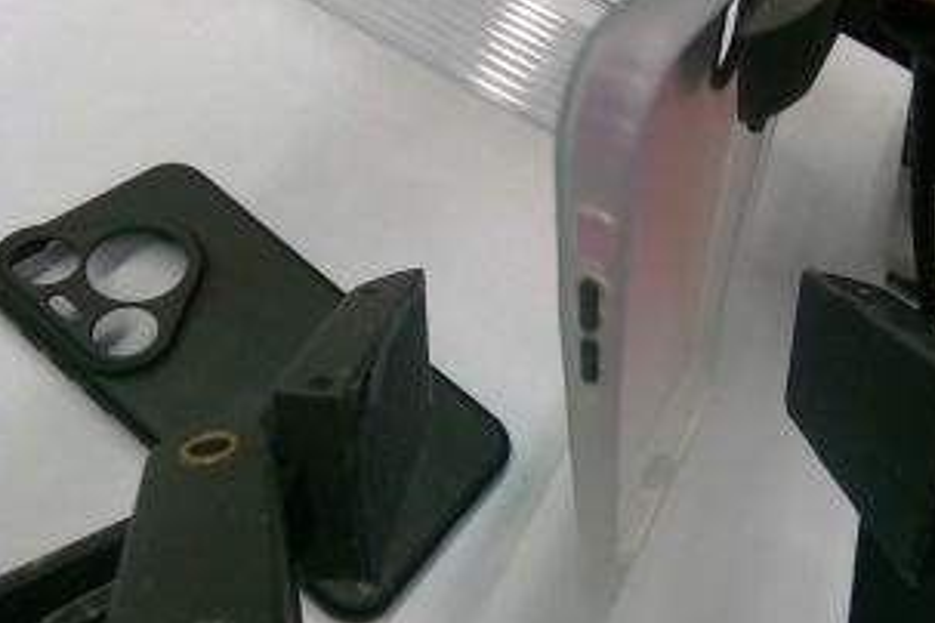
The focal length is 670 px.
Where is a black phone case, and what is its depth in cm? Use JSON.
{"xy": [251, 303], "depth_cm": 22.0}
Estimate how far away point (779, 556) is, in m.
0.240
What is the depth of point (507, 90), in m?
0.329
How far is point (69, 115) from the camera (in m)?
0.251
